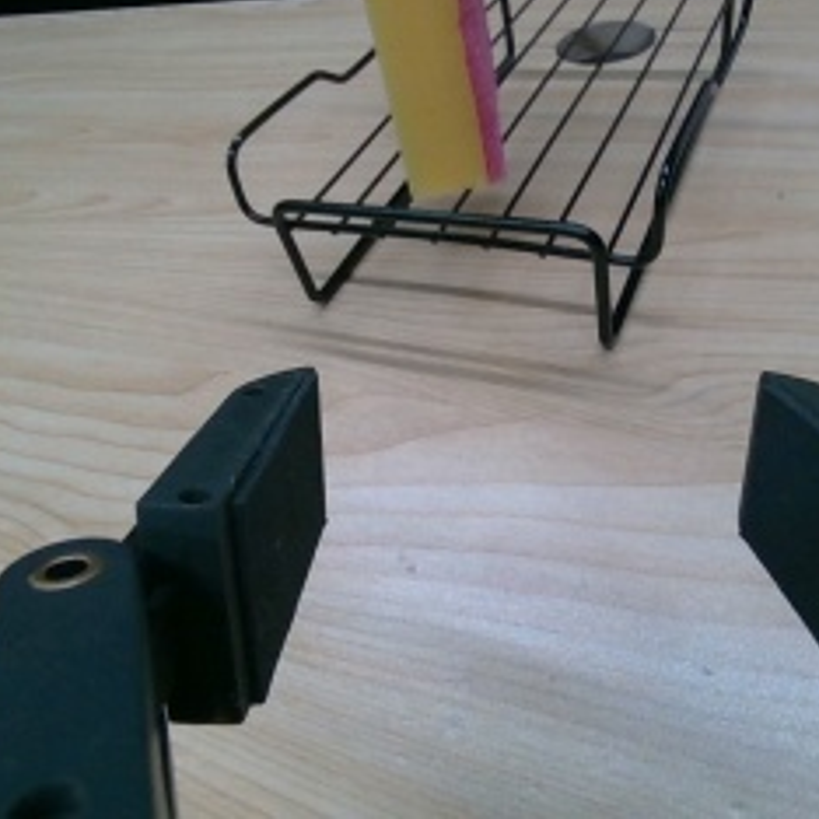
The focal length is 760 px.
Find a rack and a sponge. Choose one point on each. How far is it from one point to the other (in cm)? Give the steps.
Rack: pixel (614, 50), depth ~ 37.1 cm
Sponge: pixel (428, 22), depth ~ 20.4 cm
Offset in the image plane ~ 10.7 cm
Depth offset = 37.1 - 20.4 = 16.7 cm
Straight-line distance = sqrt(offset in the image plane**2 + depth offset**2) = sqrt(10.7**2 + 16.7**2) = 19.8 cm
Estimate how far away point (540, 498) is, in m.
0.201
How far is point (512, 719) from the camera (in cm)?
16.5
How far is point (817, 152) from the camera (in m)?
0.282
